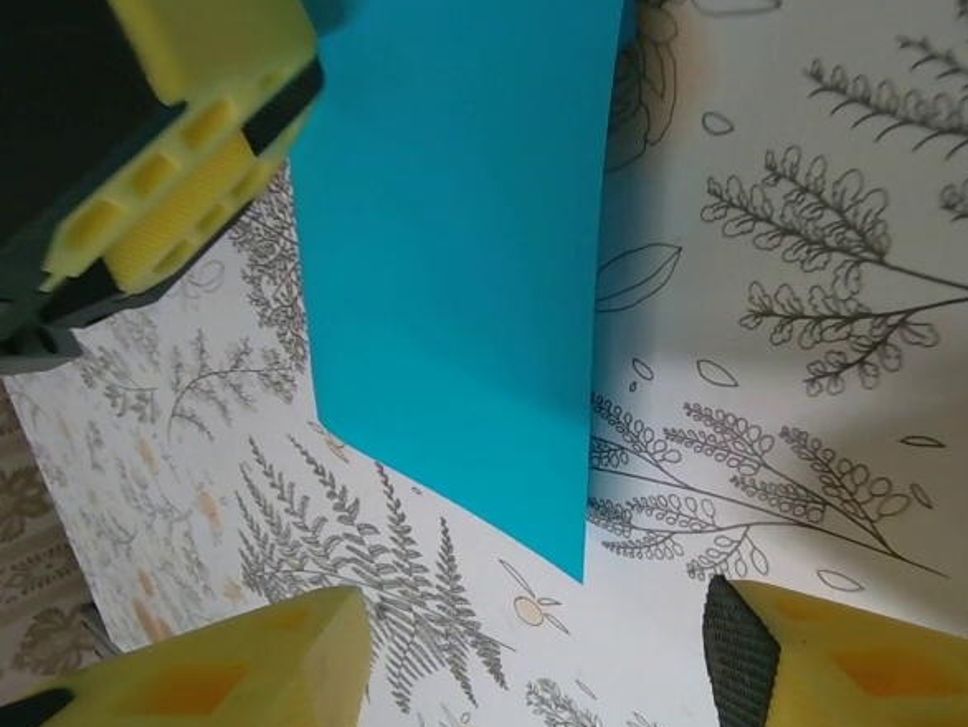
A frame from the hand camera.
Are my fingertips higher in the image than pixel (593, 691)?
yes

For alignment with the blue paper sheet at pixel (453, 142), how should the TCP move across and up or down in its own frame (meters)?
left 0.016m / up 0.058m

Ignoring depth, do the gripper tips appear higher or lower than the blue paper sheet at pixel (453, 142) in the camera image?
lower

